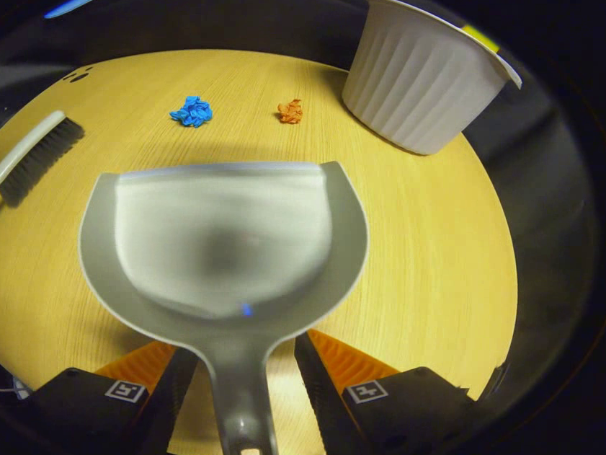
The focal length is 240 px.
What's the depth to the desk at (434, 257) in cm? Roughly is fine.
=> 22
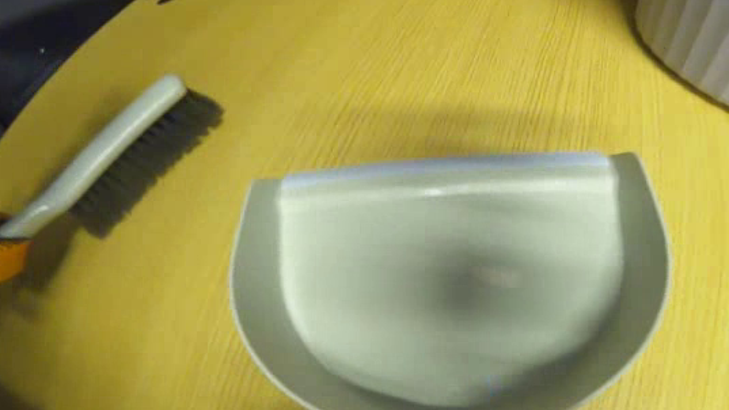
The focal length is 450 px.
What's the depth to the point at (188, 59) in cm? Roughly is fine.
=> 39
